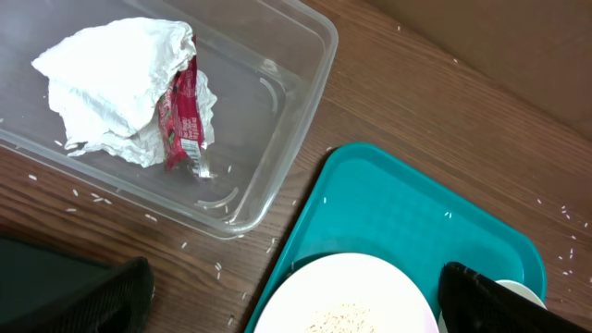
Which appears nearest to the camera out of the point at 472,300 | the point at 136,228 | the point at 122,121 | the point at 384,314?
the point at 472,300

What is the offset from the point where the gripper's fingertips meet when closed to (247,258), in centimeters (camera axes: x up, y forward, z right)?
(-5.1, 18.5, -4.5)

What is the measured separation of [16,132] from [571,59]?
587 mm

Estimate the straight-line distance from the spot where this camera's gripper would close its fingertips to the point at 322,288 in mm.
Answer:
203

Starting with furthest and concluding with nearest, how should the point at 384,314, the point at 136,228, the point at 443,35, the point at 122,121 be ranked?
1. the point at 443,35
2. the point at 384,314
3. the point at 136,228
4. the point at 122,121

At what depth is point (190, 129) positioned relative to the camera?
270 mm

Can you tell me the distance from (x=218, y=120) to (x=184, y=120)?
0.04 m

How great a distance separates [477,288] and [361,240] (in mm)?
243

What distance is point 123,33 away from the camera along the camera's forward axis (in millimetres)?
244

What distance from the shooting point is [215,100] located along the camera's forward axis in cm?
29.1

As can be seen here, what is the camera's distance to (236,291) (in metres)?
0.27

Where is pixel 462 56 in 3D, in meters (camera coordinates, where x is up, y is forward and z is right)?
(0.155, 0.418, 0.232)

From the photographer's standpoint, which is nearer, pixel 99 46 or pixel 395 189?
pixel 99 46

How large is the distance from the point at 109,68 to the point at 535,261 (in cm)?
48.9

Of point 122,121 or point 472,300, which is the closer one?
point 472,300

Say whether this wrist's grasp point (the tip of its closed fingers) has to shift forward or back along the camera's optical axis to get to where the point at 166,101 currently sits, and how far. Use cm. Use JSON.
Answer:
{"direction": "forward", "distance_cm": 14.2}

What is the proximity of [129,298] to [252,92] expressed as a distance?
0.860 ft

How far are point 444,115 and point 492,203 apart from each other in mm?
128

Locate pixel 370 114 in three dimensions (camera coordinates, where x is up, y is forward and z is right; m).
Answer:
(0.063, 0.359, 0.088)

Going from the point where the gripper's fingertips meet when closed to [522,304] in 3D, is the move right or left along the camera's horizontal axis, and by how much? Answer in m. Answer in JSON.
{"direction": "right", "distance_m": 0.051}

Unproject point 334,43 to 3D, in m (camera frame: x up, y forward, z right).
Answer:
(0.099, 0.239, 0.030)

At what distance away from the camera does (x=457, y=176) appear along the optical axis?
373mm

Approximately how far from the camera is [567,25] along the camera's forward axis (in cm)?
32.8

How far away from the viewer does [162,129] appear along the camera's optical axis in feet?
0.79

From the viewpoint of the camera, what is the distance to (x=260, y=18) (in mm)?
269

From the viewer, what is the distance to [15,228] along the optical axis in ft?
0.77

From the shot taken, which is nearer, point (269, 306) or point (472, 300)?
point (472, 300)
